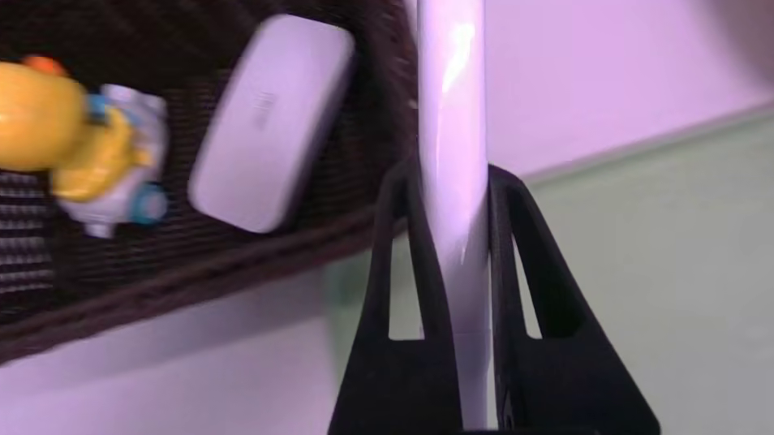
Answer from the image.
What's the span of the white oval case @ (270, 120) along its longest direction? A rough figure will do.

0.13 m

need width of the white oval case @ (270, 120)
A rough figure will do.

0.07 m

I'm trying to figure out if the yellow duck toy @ (11, 115) or the white oval case @ (270, 120) is closer to the camera. Which?

the yellow duck toy

